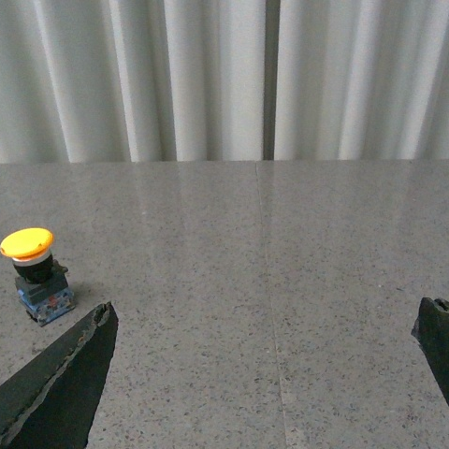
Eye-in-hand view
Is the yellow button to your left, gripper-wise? yes
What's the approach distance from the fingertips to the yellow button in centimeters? about 16.7cm
